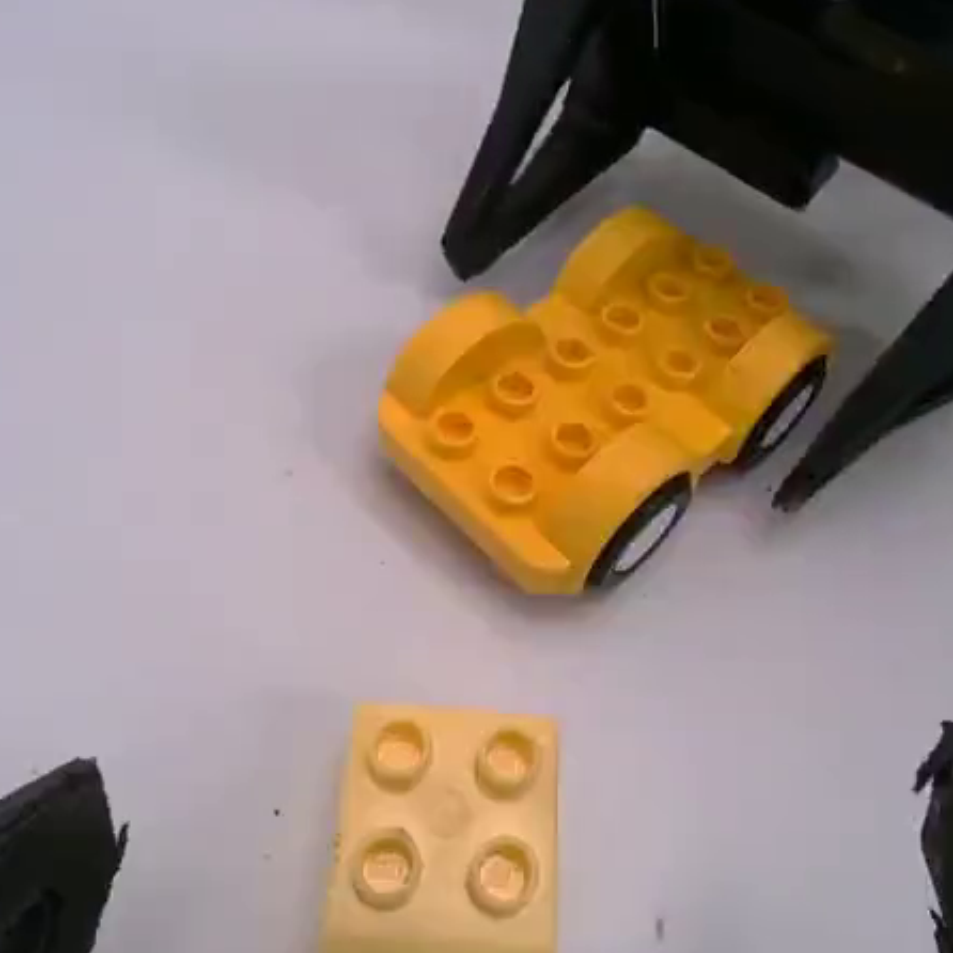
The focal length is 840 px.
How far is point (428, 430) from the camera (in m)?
0.16
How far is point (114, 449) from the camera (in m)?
0.17
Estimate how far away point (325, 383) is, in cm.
18.9
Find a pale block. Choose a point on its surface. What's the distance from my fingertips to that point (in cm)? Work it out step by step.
Where the fingertips would meet: pixel (520, 802), depth ≈ 9.5 cm
Pale block: pixel (443, 855), depth ≈ 11.6 cm
Forward = object depth - fingertip depth = 11.6 - 9.5 = 2.1 cm
Right of the fingertips ≈ -1.1 cm
Down from the fingertips ≈ 1.5 cm
Total distance = √(forward² + right² + down²) = √(2.1² + (-1.1)² + 1.5²) = 2.8 cm
